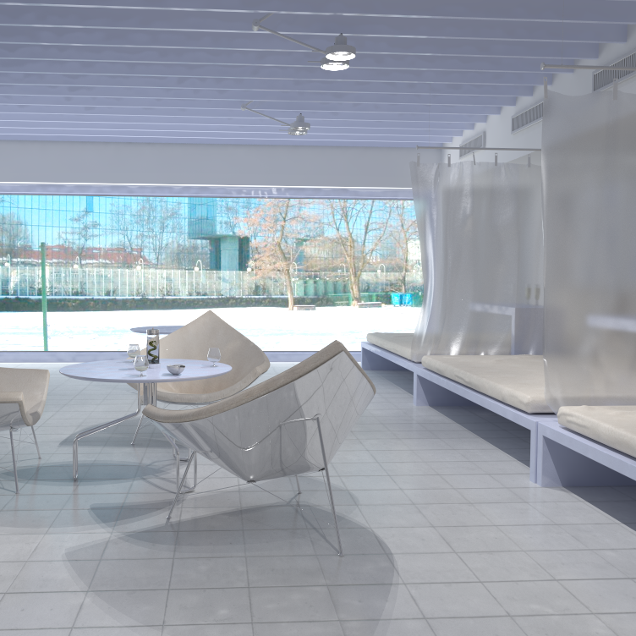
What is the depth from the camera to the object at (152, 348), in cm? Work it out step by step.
Edges: (152, 327), (152, 364)
Physical size across the view ≈ 18.0 cm
Size in the image = 364 - 327 = 37 px
Focal length ≈ 750 px
Depth = focal length * physical size / size in the image = 750 * 18.0 / 37 = 364.9 cm
